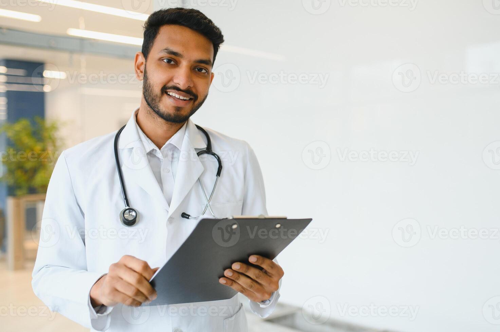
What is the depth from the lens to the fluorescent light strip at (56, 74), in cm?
346.9
